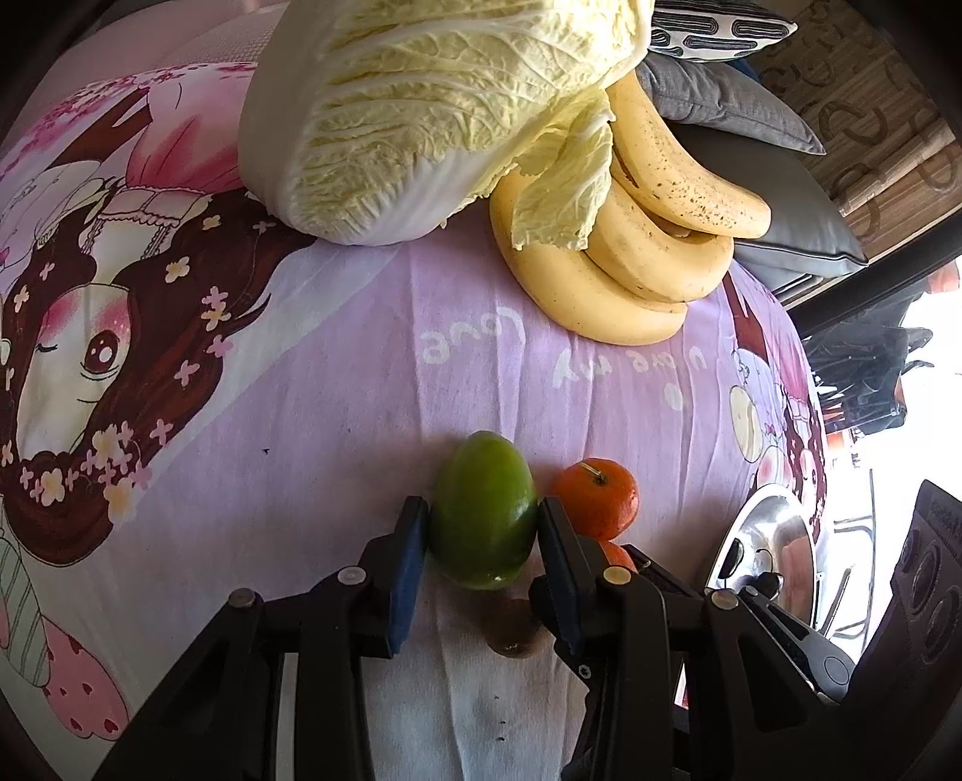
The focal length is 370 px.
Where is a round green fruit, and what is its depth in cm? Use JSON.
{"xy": [482, 527], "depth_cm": 10.8}
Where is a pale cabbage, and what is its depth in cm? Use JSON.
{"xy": [385, 115], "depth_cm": 7.0}
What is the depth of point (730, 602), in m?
0.061
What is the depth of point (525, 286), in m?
0.165
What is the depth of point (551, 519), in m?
0.105
